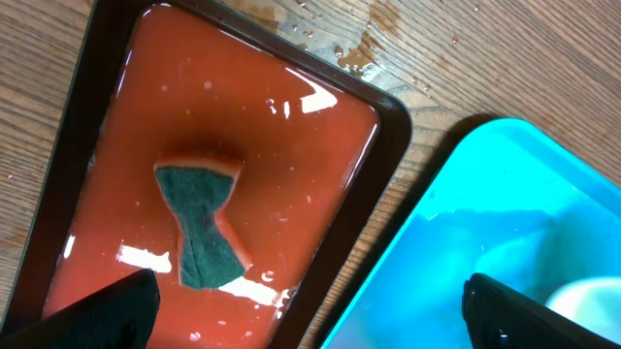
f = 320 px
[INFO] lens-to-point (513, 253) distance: 30 centimetres
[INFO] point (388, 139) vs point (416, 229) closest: Point (388, 139)
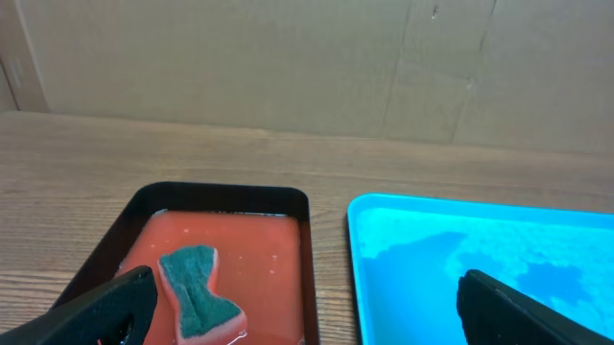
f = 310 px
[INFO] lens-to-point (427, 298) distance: 29 centimetres
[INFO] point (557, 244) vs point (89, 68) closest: Point (557, 244)
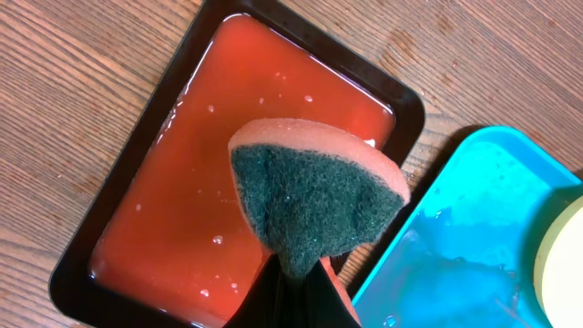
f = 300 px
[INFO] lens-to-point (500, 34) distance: 28 centimetres
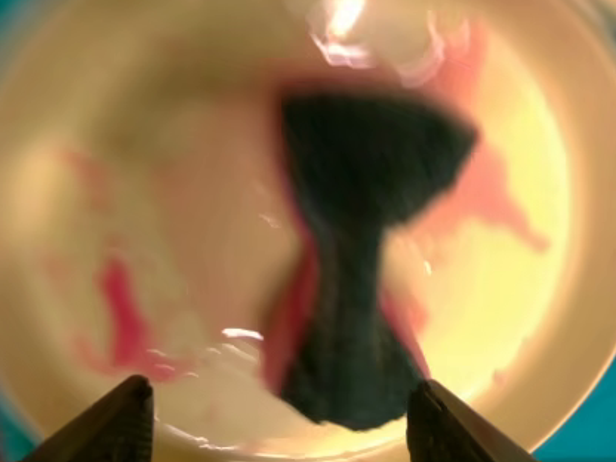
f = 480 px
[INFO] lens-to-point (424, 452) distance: 9 centimetres
